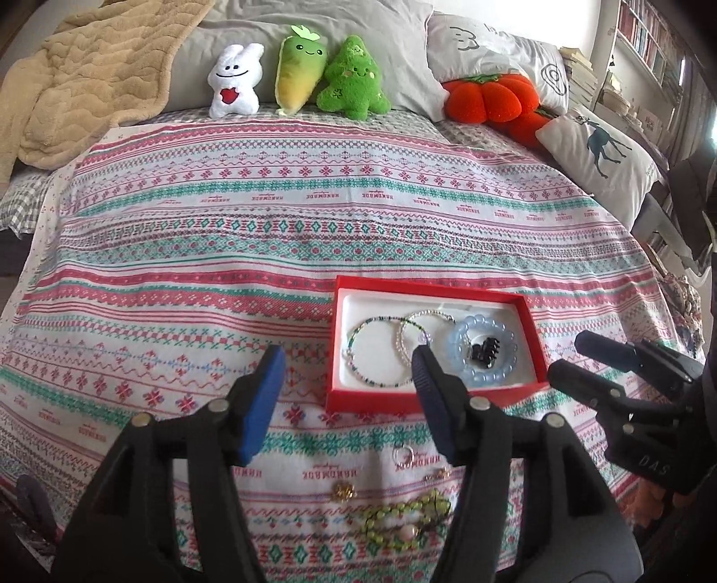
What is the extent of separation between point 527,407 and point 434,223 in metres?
0.245

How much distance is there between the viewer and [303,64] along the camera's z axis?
1.419 feet

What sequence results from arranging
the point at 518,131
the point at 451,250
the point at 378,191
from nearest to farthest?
the point at 451,250 → the point at 378,191 → the point at 518,131

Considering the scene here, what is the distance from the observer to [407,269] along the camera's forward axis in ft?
0.922

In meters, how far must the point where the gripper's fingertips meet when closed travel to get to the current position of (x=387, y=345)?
0.081

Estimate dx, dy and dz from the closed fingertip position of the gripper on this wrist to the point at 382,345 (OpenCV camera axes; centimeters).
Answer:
(2.7, 1.2, 7.3)

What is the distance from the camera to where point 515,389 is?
0.552 feet

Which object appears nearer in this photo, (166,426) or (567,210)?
(166,426)

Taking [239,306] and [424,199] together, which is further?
[424,199]

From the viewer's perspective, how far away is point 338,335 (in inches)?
7.64

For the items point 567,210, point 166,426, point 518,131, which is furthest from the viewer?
point 518,131

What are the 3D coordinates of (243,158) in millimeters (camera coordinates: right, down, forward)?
(-150, -180, 351)

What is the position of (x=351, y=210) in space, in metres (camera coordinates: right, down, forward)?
(0.006, -0.087, 0.323)

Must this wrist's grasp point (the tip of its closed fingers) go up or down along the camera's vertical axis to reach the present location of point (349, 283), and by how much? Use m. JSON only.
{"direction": "up", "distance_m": 0.035}

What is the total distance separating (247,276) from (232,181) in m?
0.172

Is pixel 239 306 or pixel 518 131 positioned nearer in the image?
pixel 239 306

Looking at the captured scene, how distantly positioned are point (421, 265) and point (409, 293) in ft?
0.231

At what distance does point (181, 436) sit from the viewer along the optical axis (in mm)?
60

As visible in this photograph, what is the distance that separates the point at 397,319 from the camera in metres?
0.217

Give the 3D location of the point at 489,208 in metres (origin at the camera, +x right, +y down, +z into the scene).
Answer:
(0.223, -0.117, 0.380)

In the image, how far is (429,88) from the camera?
0.594 m

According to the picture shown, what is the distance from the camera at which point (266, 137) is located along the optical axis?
369mm

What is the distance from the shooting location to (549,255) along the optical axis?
0.353 meters

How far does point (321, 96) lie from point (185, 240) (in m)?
0.442

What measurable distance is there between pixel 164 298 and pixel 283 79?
1.610 feet

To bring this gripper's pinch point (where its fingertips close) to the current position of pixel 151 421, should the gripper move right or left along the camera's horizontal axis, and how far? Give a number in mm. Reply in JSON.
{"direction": "left", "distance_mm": 59}

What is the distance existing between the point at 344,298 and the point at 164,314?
0.164 metres
